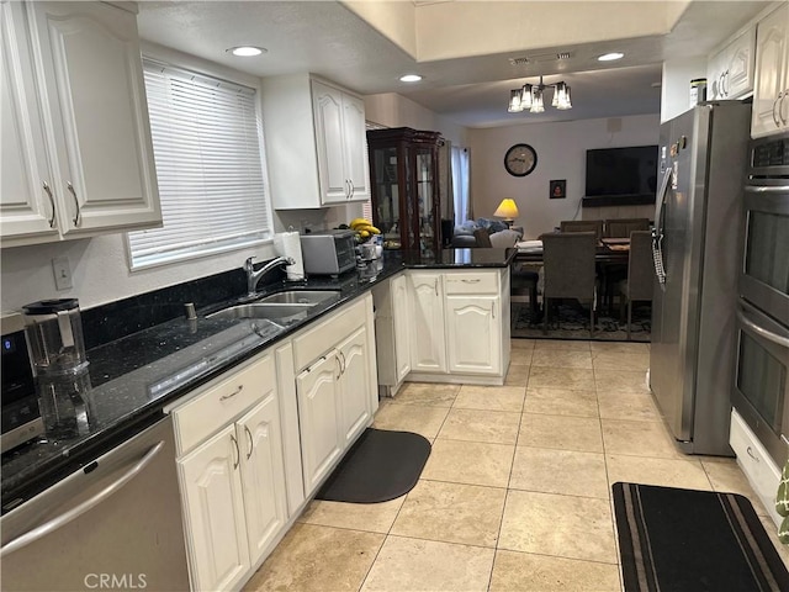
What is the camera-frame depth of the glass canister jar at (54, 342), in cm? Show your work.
Edges: (49, 299), (60, 373)
Actual span across the view ≈ 23.2 cm
Span in the image = √((60 − 49)² + (373 − 299)²) = 75 px
Focal length ≈ 560 px
Depth = focal length × actual span ÷ span in the image = 560 × 23.2 ÷ 75 = 173.2 cm
